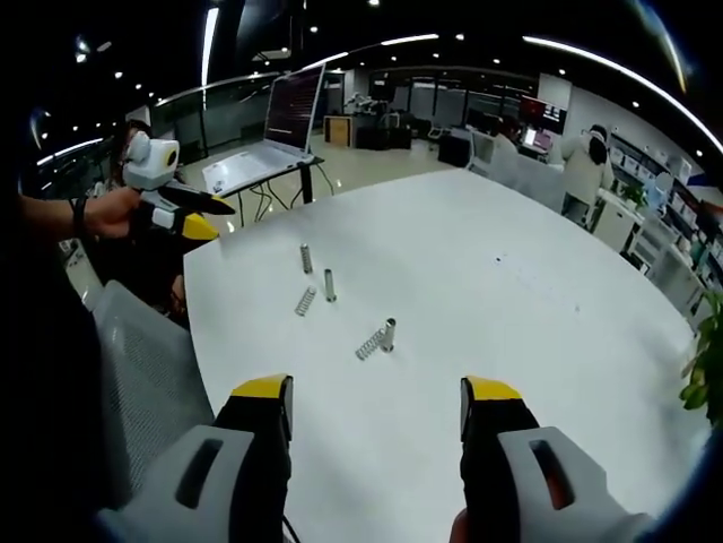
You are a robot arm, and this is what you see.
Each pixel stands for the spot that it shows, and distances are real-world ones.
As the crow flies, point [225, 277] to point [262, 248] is 11.0cm.
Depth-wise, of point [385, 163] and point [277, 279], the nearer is point [277, 279].
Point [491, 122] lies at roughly 369.3cm from the camera.
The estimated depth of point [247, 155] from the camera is 60.4cm.
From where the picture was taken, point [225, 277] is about 41.1cm away.
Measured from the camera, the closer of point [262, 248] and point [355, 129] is point [262, 248].
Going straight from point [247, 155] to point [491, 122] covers 503.7cm.
